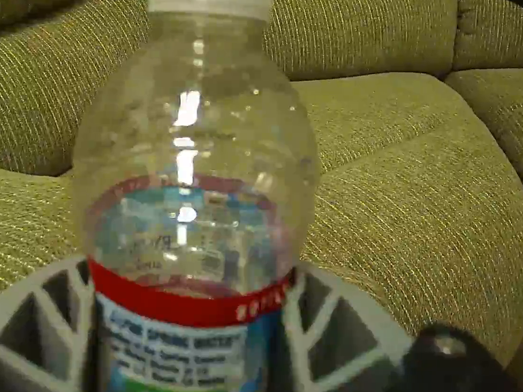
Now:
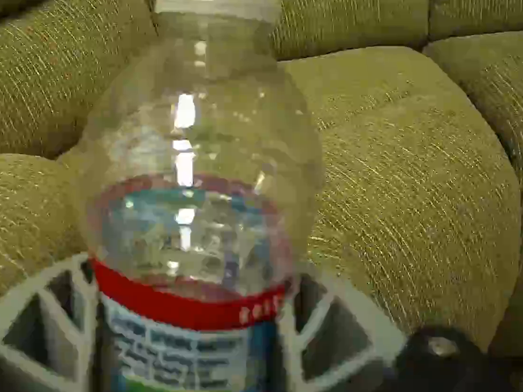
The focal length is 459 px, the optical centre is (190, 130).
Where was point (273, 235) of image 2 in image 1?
moved
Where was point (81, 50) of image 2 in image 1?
[108, 58]
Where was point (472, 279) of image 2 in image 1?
[488, 324]
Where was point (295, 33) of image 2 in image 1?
[320, 54]
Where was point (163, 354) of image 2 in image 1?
moved
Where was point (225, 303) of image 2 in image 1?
moved
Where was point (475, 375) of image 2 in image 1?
on the gripper
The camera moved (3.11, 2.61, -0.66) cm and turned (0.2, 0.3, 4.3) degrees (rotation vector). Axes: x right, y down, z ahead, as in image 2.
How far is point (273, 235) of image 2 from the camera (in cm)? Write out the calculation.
Match in image 1: it moved, so can't triangulate
Estimated depth ≈ 9.2 cm
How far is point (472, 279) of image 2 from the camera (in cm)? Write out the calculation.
Match in image 1: (488, 324)
Lens distortion: too large to triangulate
Estimated depth ≈ 45.1 cm
